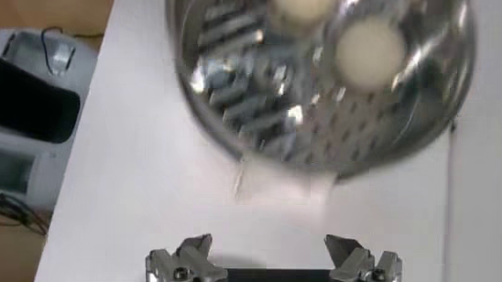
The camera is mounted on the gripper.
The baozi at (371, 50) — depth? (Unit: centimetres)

The depth is 30.7 centimetres.

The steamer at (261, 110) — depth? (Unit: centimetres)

The depth is 32.7 centimetres.

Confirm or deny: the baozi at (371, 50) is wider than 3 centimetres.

Yes

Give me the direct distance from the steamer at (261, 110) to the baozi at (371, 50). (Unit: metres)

I'd say 0.128 metres.

